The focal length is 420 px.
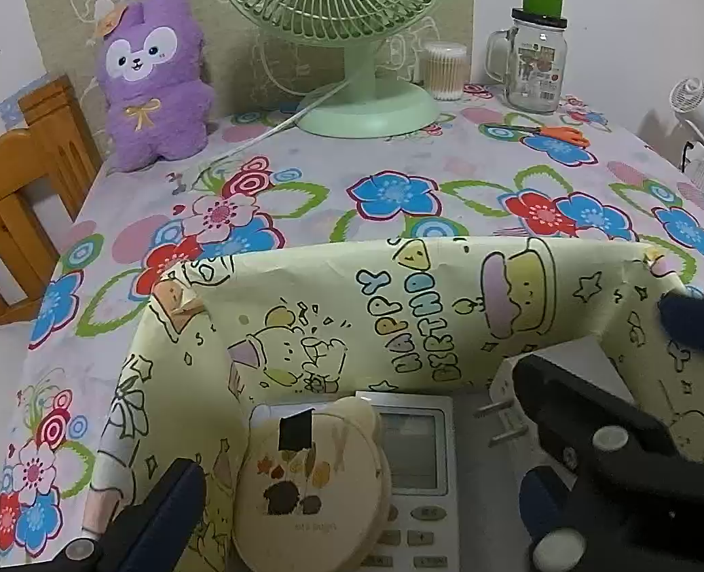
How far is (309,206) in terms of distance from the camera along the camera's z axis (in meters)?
0.342

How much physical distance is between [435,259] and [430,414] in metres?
0.071

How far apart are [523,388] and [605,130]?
534mm

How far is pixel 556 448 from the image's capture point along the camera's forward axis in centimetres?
7.7

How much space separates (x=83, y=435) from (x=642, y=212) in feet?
1.584

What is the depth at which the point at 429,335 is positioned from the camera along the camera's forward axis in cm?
16.3

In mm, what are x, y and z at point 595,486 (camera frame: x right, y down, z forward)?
(42, 33, 57)

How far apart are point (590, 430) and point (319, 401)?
13.6 centimetres

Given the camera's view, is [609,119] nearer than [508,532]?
No

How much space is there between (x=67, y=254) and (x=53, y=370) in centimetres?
15.1

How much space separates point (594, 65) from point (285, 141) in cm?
59.0

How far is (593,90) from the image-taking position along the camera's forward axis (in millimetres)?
634

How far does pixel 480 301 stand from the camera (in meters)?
0.152

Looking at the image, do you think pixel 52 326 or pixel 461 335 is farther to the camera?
pixel 52 326

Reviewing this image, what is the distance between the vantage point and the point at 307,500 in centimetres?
14.2

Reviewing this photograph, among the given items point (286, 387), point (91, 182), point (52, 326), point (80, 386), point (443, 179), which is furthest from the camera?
point (91, 182)

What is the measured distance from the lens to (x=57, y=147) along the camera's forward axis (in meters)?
0.435

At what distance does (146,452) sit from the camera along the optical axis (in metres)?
0.103

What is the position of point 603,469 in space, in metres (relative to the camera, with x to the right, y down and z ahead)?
(0.043, 0.029, 0.056)

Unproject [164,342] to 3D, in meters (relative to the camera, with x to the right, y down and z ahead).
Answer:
(-0.062, 0.017, 0.128)

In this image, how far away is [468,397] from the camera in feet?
0.616

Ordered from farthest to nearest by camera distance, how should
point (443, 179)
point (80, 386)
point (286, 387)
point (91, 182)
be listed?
point (91, 182), point (443, 179), point (80, 386), point (286, 387)
